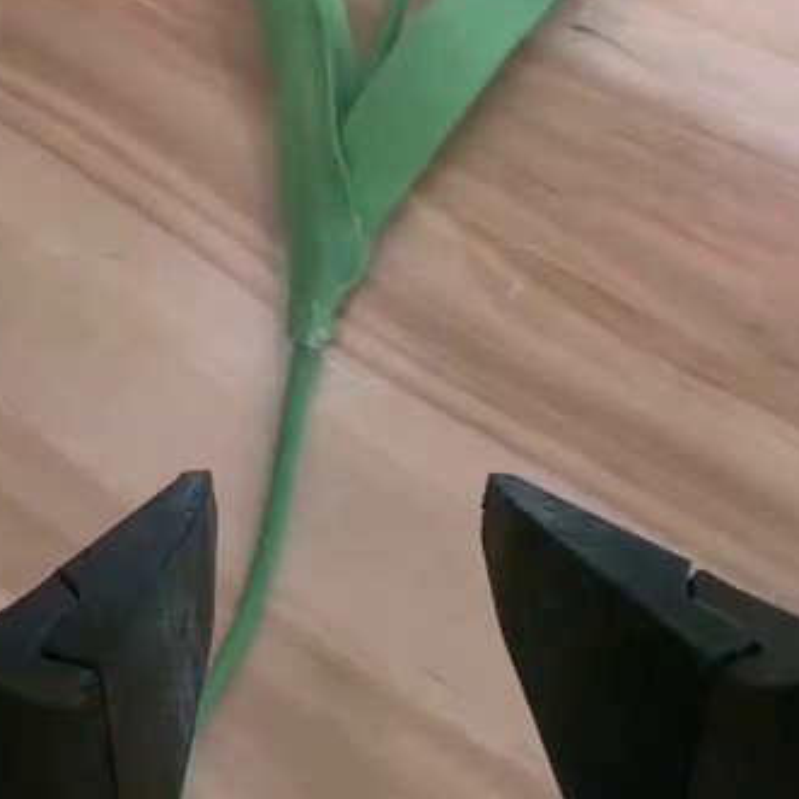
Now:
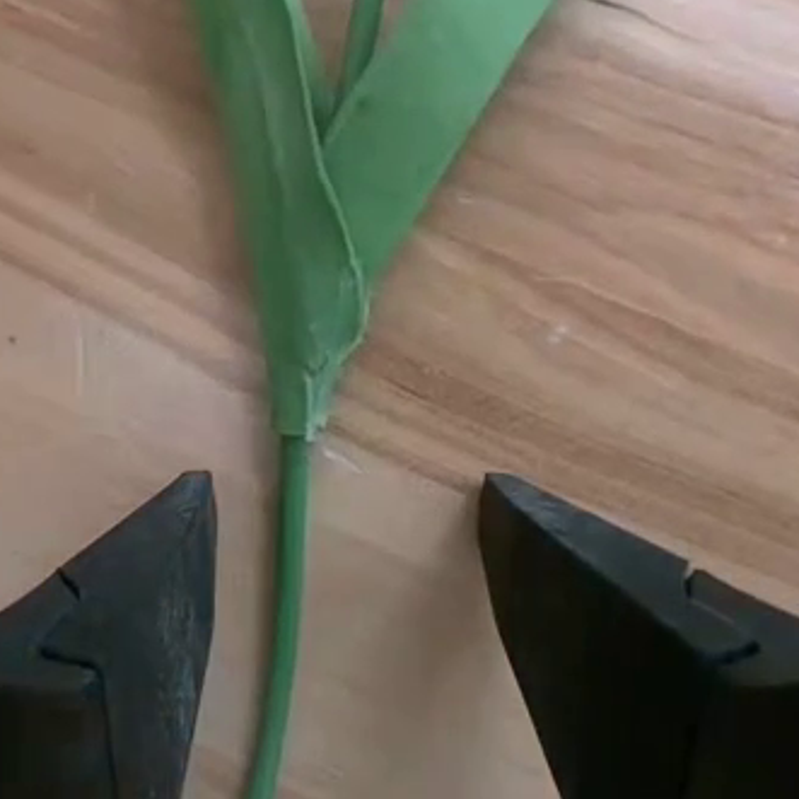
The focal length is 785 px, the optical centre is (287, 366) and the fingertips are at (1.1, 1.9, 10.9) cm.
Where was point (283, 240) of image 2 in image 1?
[307, 197]
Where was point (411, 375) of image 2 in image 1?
[400, 310]
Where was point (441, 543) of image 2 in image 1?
[415, 441]
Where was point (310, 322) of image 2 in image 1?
[321, 260]
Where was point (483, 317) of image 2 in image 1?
[459, 271]
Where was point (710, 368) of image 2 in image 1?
[633, 328]
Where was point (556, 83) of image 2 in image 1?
[536, 91]
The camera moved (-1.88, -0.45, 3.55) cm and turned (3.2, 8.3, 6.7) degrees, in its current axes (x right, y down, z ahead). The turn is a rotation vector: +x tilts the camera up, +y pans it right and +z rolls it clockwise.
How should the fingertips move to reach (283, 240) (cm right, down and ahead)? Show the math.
In image 1: (307, 197)
Lens distortion: small
With the camera's turn undone = (307, 197) rotated by (-3.2, -8.3, -6.7) degrees = (176, 247)
Shift in x = 176 − 283 = -107 px
Pixels from centre = 176 − 287 = -111 px
Depth = (focal length × move right − pixels from centre × move ahead) / shift = (785 × (-1.88) − (-111) × 3.55) / (-107) = (-1475.8 − (-394.05)) / (-107) = -1081.75 / (-107) = 10.1 cm
Right of the camera = (x − centre x) × depth / focal length = (283 − 287) × 10.1 / 785 = -0.1 cm
Down from the camera = (y − centre y) × depth / focal length = (240 − 366) × 10.1 / 785 = -1.6 cm
From the fingertips = (right, down, depth) − fingertips = (-0.1, -1.6, 10.1) − (1.1, 1.9, 10.9) = (-1.2, -3.5, -0.8) cm
Between the fingers? no
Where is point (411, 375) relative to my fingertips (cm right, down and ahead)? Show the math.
In image 1: (400, 310)
Lens distortion: small
With the camera's turn undone = (400, 310) rotated by (-3.2, -8.3, -6.7) degrees = (281, 348)
Shift in x = 281 − 411 = -130 px
Pixels from centre = 281 − 287 = -6 px
Depth = (focal length × move right − pixels from centre × move ahead) / shift = (785 × (-1.88) − (-6) × 3.55) / (-130) = (-1475.8 − (-21.3)) / (-130) = -1454.5 / (-130) = 11.2 cm
Right of the camera = (x − centre x) × depth / focal length = (411 − 287) × 11.2 / 785 = 1.8 cm
Down from the camera = (y − centre y) × depth / focal length = (375 − 366) × 11.2 / 785 = 0.1 cm
From the fingertips = (right, down, depth) − fingertips = (1.8, 0.1, 11.2) − (1.1, 1.9, 10.9) = (0.7, -1.8, 0.3) cm
Between the fingers? maybe
